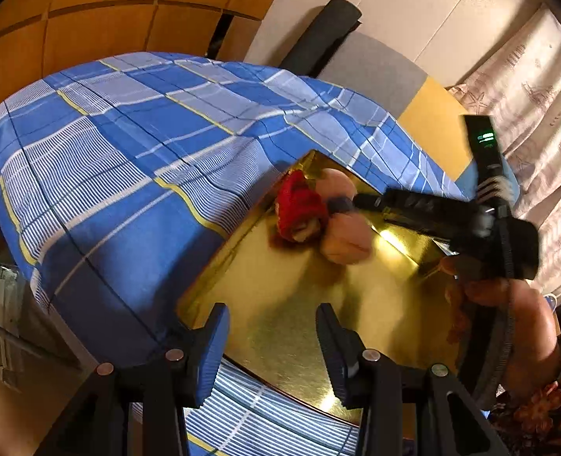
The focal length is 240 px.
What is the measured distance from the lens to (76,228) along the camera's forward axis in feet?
0.501

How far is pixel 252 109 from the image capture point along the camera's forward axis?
400mm

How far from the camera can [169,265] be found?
0.584 ft

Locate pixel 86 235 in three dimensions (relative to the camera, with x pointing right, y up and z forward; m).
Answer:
(-0.163, -0.003, 0.154)

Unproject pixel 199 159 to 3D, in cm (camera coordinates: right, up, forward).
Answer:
(-9.8, 8.5, 27.4)

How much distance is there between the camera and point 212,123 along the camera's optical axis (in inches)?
13.30

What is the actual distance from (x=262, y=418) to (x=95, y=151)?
0.314 metres

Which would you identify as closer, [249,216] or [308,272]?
[249,216]

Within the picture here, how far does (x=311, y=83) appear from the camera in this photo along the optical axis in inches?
27.34

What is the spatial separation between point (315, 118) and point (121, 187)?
0.437 meters

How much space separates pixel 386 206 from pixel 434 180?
71.2 centimetres

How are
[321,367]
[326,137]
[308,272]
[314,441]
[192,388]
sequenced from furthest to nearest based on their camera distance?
[326,137]
[308,272]
[321,367]
[314,441]
[192,388]

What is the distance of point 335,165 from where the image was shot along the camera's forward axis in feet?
1.020

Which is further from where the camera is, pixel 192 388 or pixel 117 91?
pixel 117 91

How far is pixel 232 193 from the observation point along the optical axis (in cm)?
26.0

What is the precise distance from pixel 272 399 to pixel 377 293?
175 mm

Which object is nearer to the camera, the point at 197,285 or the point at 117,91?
the point at 197,285

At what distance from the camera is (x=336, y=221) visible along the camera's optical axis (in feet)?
0.786

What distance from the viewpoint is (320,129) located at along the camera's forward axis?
48.4 centimetres

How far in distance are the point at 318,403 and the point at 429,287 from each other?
26.0 cm

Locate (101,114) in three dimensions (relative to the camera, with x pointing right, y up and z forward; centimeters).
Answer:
(-25.5, 17.1, 24.9)

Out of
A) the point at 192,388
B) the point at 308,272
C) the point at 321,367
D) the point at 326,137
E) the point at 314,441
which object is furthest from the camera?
the point at 326,137

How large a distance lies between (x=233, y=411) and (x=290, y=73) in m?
0.800
